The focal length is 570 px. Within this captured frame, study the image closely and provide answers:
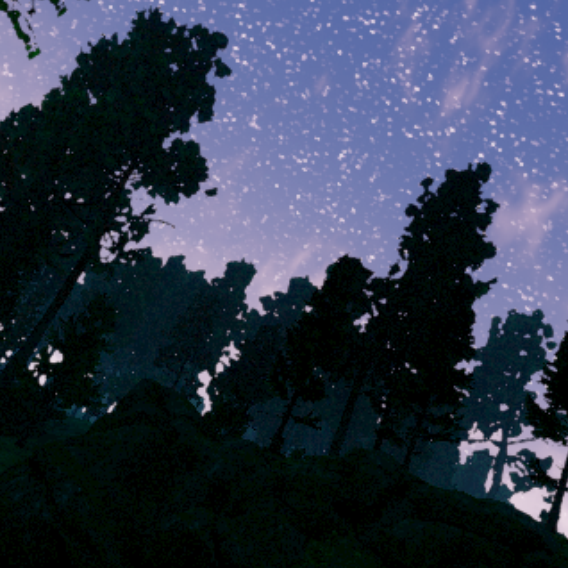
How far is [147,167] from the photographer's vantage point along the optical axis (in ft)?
229

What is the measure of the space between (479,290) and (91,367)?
39744 millimetres

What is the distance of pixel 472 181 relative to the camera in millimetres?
67318

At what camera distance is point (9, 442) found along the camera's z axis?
165 ft

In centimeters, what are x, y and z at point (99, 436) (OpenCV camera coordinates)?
(-1052, 855, 3089)

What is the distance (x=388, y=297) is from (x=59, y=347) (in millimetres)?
34740

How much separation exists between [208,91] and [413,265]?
1481 inches

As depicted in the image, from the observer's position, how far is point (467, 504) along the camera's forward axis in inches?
1055

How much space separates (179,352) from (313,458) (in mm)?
44482

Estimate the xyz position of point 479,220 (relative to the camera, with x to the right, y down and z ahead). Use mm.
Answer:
(20171, -6947, 66128)

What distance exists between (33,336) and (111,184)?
23794 millimetres

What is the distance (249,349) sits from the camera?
72706 mm

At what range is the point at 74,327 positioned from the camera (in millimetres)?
53689

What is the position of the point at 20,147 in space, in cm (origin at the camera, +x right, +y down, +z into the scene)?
(-3624, -1887, 7295)

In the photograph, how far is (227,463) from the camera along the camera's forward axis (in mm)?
30636

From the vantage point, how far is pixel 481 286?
2417 inches

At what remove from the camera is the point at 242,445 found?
35.6 meters
